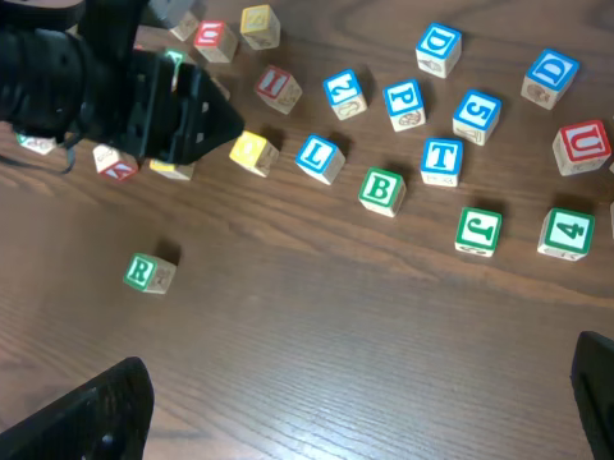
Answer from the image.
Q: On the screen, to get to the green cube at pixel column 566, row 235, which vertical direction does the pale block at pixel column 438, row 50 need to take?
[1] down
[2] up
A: [1]
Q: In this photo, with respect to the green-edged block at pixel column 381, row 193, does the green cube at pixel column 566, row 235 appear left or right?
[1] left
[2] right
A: [2]
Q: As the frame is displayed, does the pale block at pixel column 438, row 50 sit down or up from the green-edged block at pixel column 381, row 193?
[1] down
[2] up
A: [2]
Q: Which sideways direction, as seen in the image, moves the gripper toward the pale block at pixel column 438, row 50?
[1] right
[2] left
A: [1]
